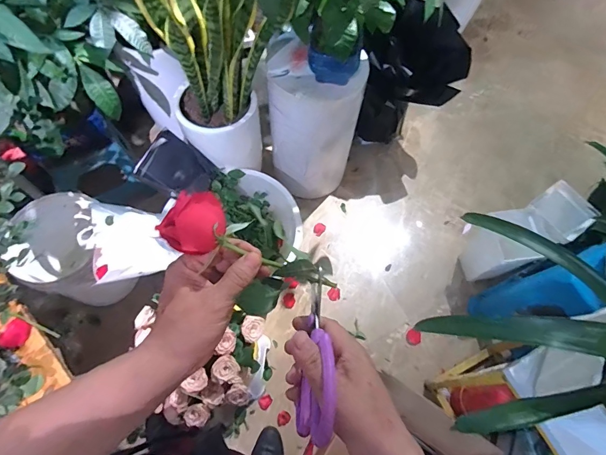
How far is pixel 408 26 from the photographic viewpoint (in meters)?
1.319

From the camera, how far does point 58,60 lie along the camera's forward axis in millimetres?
886

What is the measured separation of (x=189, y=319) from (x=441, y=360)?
115.7 centimetres

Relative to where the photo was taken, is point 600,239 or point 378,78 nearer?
point 600,239

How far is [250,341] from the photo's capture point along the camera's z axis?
877 mm

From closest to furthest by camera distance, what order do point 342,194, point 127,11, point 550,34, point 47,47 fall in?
point 47,47 < point 127,11 < point 342,194 < point 550,34

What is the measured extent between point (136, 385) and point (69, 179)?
1220 mm

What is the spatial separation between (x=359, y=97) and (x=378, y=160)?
49.3 centimetres

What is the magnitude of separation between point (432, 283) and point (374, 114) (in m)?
0.679

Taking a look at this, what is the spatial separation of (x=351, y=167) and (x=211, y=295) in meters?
1.325

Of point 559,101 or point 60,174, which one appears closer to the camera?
point 60,174

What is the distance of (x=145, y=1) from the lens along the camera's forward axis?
86.1 cm

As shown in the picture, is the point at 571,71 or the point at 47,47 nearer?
the point at 47,47

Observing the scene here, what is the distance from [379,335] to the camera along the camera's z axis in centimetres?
129.2

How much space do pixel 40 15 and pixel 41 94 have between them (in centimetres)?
17.4

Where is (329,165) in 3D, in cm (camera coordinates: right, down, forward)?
(10.0, -23.0, 140.8)

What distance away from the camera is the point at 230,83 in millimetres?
1058

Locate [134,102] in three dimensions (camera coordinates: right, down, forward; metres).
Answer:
(-0.709, -0.527, 1.616)

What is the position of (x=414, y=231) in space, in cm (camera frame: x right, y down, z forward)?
(43.9, 1.7, 147.8)

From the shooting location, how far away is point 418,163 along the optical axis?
1601mm

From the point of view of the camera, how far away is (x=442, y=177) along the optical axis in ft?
5.091

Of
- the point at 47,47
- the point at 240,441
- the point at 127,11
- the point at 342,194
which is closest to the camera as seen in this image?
the point at 47,47

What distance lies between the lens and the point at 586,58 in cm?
171.5
